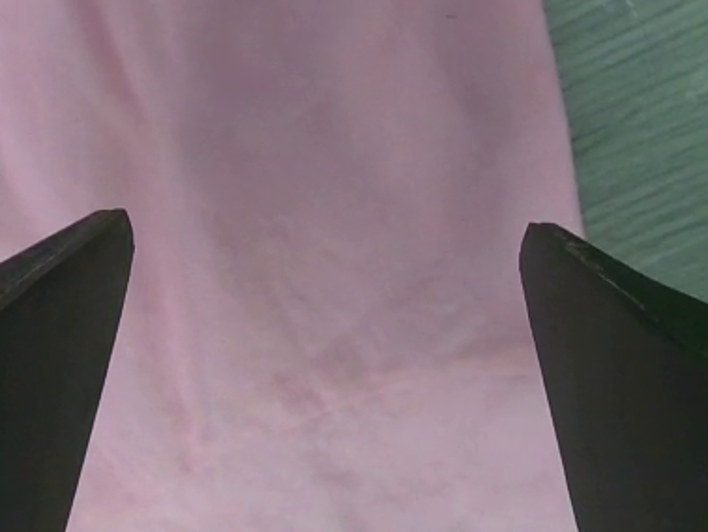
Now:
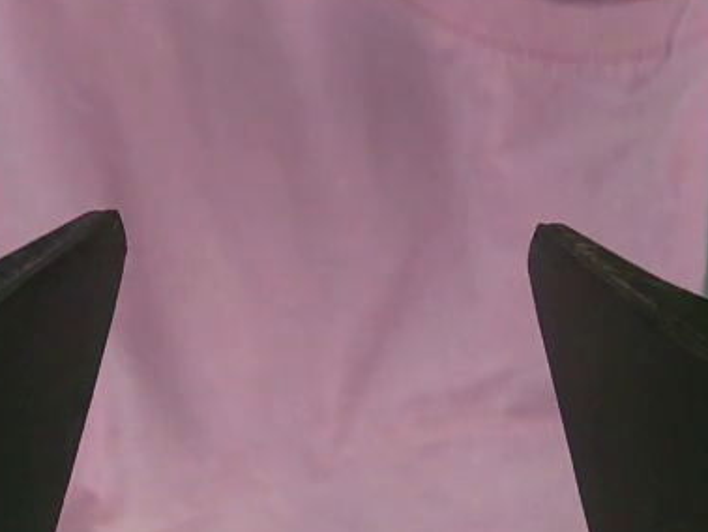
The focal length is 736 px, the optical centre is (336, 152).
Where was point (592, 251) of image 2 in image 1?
on the gripper
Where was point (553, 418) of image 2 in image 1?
[469, 354]
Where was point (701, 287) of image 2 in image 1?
[616, 161]
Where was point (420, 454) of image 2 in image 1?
[325, 420]
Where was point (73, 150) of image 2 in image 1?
out of view
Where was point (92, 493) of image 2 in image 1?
out of view
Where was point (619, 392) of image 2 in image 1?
on the gripper
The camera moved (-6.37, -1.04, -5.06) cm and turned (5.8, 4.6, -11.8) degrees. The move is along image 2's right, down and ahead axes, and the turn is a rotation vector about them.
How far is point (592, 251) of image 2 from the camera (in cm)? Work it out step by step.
In image 1: it moves with the camera, so can't triangulate
Estimated depth: about 12.3 cm
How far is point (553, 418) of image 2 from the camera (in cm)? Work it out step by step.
In image 1: (469, 354)
Lens distortion: small
With the camera's turn undone = (469, 354) rotated by (-5.8, -4.6, 11.8) degrees = (360, 452)
Disparity in x = 360 - 553 = -193 px
Pixels from centre = 360 - 336 = 24 px
Depth = (focal length * move right - pixels from centre * move ahead) / disparity = (736 * (-6.37) - 24 * (-5.06)) / (-193) = (-4688.32 - (-121.44)) / (-193) = -4566.88 / (-193) = 23.7 cm
